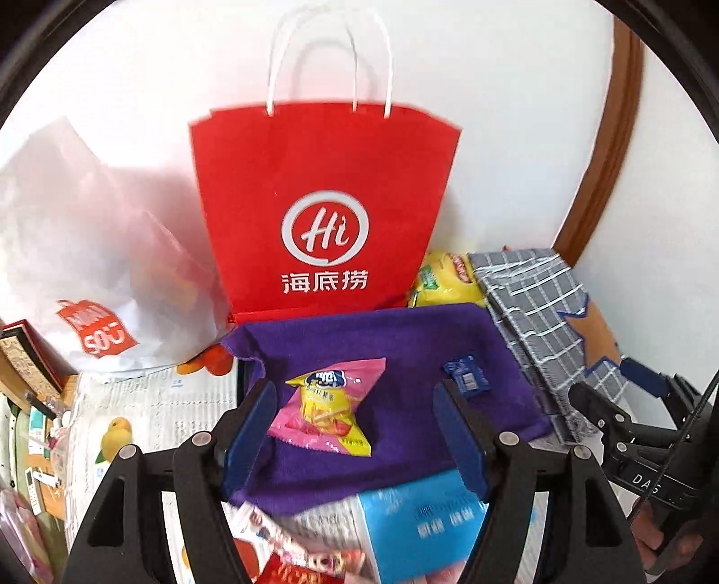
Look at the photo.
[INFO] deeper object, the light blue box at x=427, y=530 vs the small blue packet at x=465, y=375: small blue packet
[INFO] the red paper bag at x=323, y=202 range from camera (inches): 9
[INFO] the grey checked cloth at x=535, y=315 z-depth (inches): 15
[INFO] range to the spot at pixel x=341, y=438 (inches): 9
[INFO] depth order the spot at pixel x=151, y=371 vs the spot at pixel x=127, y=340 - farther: spot at pixel x=151, y=371
